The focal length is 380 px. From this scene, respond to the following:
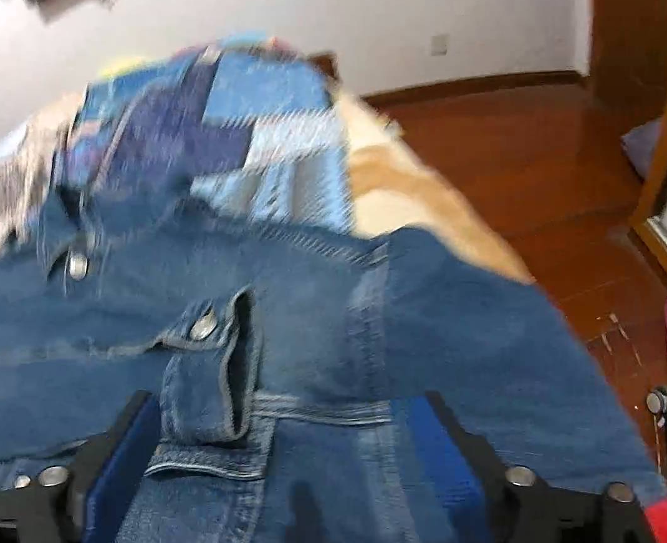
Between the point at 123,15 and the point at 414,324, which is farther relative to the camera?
the point at 123,15

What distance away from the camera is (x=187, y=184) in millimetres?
366

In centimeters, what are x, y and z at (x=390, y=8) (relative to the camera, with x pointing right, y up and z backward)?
(25.7, 102.8, -124.5)

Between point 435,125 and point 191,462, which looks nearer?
point 191,462

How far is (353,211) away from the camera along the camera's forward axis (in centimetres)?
31.6

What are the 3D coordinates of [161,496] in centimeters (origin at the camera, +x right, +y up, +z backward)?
(-9.6, -12.9, -17.7)

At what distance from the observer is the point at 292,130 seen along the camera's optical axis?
0.511 m

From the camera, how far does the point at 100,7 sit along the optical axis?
948 millimetres

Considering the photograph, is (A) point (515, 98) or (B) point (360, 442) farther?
(A) point (515, 98)

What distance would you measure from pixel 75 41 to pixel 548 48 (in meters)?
2.065

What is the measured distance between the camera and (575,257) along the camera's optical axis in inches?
35.26

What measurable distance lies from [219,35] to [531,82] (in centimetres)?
144.0

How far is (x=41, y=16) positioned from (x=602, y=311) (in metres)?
1.993

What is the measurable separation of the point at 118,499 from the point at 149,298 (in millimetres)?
235

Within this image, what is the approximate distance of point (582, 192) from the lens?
1.053m

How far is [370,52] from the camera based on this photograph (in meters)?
1.379

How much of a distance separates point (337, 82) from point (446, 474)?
35.26 inches

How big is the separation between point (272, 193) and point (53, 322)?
238mm

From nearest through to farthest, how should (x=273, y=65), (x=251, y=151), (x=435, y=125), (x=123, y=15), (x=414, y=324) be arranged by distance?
(x=414, y=324), (x=251, y=151), (x=273, y=65), (x=123, y=15), (x=435, y=125)

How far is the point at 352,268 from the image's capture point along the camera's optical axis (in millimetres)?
256

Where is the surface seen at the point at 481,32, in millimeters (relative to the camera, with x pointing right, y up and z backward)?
(681, 1048, -1366)

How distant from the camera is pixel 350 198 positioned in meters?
0.329

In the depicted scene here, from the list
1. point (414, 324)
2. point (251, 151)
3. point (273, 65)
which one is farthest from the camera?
point (273, 65)
